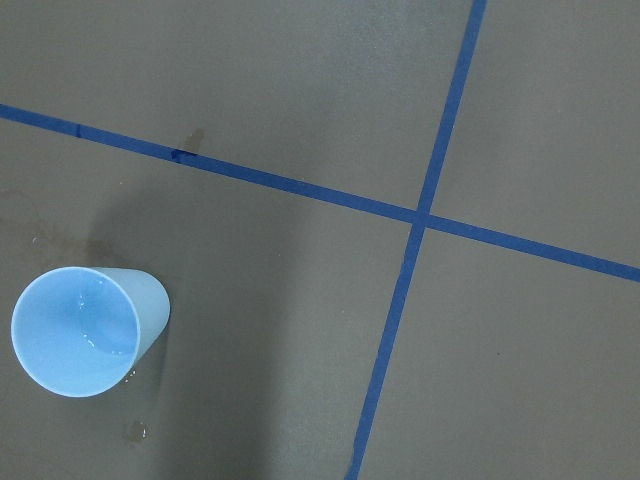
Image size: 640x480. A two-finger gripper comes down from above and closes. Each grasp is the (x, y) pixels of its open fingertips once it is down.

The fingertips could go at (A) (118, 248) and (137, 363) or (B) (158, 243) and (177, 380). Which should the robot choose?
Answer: A

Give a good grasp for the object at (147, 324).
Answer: [[108, 251], [159, 360]]

